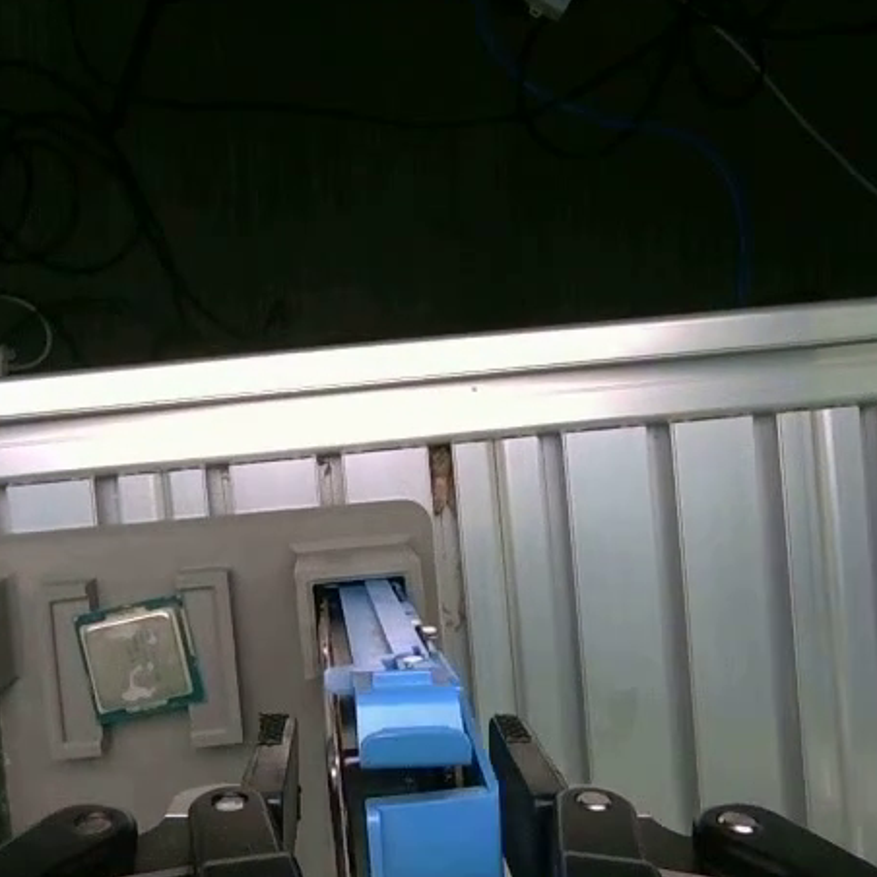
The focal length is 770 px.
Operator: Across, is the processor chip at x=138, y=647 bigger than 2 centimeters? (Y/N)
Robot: Y
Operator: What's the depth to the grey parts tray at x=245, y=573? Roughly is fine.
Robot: 27 centimeters
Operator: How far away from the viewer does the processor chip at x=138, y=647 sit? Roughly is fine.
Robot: 25 centimeters
